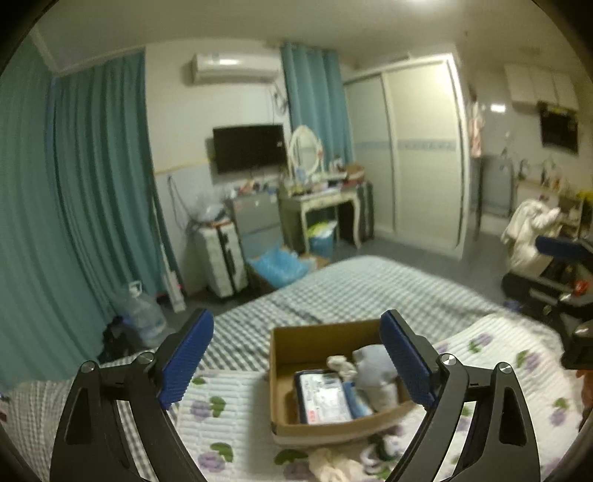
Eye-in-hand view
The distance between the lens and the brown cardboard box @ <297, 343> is 38.9 cm.
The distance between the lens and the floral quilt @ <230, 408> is 32.3 cm.
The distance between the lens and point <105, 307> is 145.5 cm.
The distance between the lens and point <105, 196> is 137.5 cm.
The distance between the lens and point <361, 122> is 235.9 cm.
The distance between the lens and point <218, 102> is 170.3 cm.
